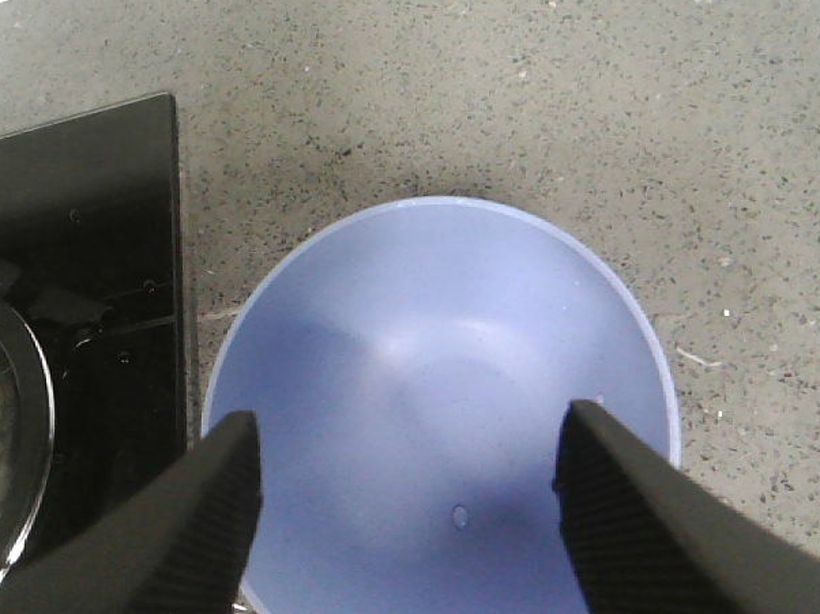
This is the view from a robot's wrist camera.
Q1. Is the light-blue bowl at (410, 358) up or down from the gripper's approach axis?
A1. down

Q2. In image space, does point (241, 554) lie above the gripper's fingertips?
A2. no

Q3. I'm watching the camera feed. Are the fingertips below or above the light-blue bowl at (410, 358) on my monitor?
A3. below

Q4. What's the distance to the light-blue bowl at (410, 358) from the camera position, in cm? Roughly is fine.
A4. 28 cm

